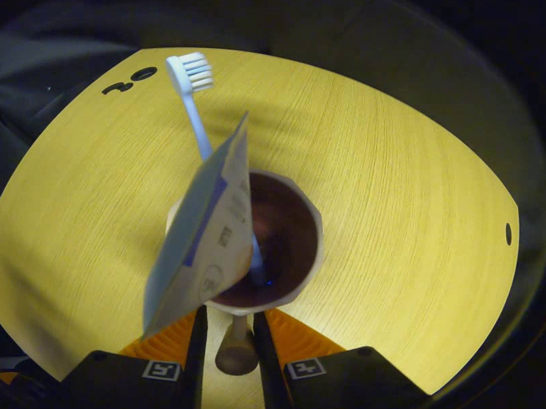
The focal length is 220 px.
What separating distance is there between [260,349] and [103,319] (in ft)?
0.626

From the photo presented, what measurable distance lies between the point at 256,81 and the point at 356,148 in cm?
18.7

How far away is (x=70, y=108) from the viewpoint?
245mm

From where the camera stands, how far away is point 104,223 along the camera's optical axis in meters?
0.188

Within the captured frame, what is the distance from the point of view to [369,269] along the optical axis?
20.1 centimetres

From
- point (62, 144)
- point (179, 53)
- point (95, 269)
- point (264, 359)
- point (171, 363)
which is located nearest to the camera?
point (171, 363)

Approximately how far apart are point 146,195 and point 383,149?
0.989ft

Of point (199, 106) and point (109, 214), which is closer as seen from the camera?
point (109, 214)

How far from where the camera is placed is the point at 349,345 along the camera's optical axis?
171 mm

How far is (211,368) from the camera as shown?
14.7 centimetres

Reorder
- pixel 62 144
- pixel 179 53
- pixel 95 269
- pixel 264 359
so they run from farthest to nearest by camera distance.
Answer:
pixel 179 53 > pixel 62 144 > pixel 95 269 > pixel 264 359

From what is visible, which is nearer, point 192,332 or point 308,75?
point 192,332

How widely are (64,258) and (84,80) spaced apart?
56.1cm

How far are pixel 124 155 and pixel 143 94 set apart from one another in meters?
0.143

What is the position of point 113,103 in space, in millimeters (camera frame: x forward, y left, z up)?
(252, 250, 199)

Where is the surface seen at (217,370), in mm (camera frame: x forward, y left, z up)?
(147, 41, -182)

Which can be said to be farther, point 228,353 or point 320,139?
point 320,139

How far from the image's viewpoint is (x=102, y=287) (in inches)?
6.37

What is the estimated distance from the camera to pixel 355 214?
0.724ft

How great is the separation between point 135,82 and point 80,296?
40.3 cm

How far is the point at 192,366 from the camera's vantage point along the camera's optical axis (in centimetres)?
6.2

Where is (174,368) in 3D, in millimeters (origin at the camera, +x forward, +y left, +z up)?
(53, 32, -71)

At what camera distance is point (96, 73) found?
32.8 cm
